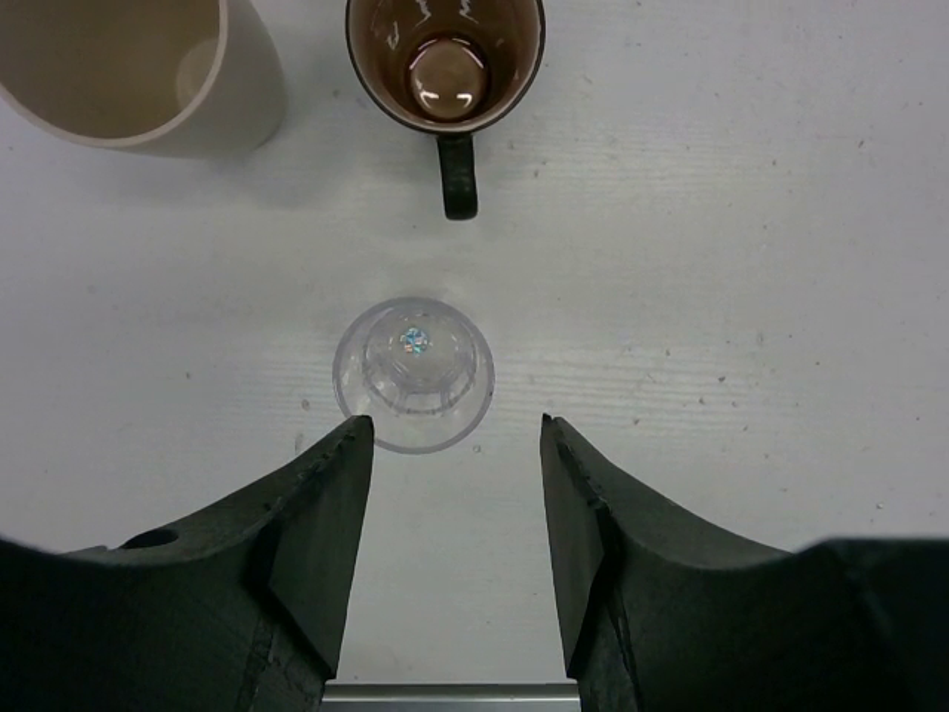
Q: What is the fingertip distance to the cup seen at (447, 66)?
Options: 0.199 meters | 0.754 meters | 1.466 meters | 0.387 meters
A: 0.199 meters
